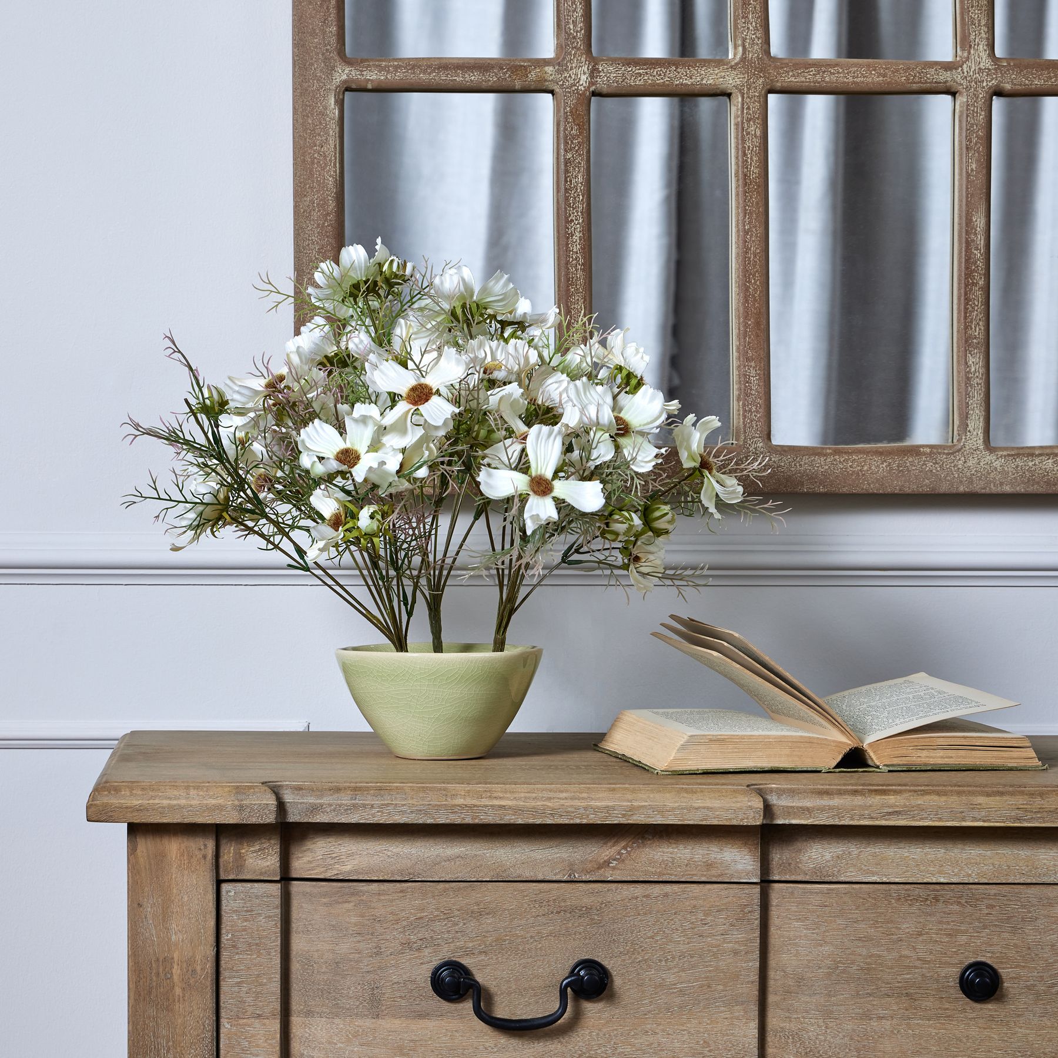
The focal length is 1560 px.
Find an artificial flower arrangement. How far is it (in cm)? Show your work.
Pixel: (439, 447)
Edge pixels: (132, 425), (756, 468)
Size in pixels = sqrt((756 - 132)**2 + (468 - 425)**2) = 625 px
True size ~ 39.7 cm
Distance = focal length * true size / size in pixels = 1560 * 39.7 / 625 = 99.1 cm
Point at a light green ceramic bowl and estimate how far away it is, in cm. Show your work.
Pixel: (439, 694)
Edge pixels: (350, 692), (524, 696)
Size in pixels = sqrt((524 - 350)**2 + (696 - 692)**2) = 174 px
True size ~ 11.2 cm
Distance = focal length * true size / size in pixels = 1560 * 11.2 / 174 = 100.4 cm
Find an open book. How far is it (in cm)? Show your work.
Pixel: (812, 719)
Edge pixels: (624, 710), (1031, 745)
Size in pixels = sqrt((1031 - 624)**2 + (745 - 710)**2) = 409 px
True size ~ 26.4 cm
Distance = focal length * true size / size in pixels = 1560 * 26.4 / 409 = 100.7 cm
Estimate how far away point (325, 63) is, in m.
1.242
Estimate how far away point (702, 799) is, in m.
0.930
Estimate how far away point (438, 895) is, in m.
0.936
